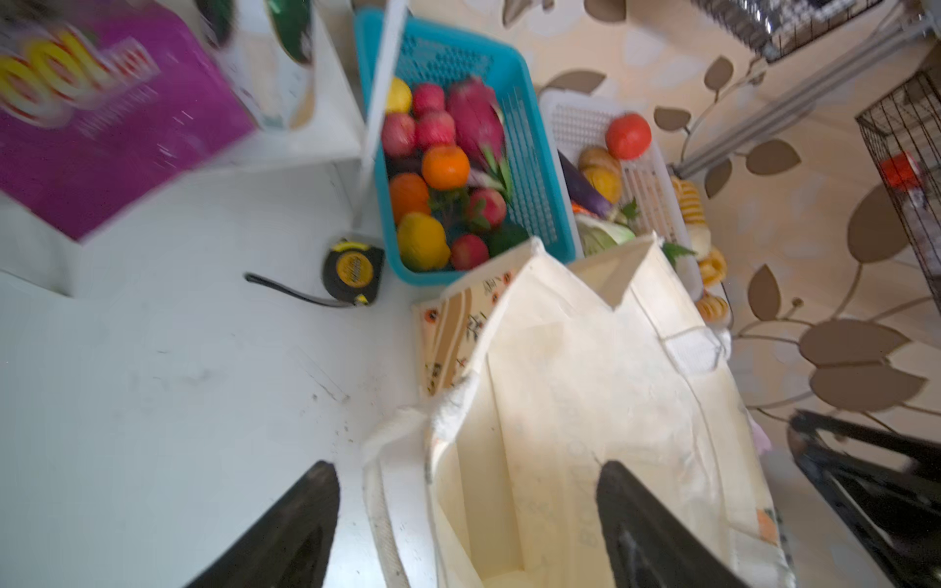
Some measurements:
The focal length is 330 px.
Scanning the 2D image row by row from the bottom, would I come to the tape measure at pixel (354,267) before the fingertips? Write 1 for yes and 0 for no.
0
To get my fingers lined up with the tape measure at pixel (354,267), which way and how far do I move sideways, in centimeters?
left by 13.5 centimeters
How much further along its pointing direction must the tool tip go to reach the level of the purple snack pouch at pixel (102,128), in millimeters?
147 millimeters
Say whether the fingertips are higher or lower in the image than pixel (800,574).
higher
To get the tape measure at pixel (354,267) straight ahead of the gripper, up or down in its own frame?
down
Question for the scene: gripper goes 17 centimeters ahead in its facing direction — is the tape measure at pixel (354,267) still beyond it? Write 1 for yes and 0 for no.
1
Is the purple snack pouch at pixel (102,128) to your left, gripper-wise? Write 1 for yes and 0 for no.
1
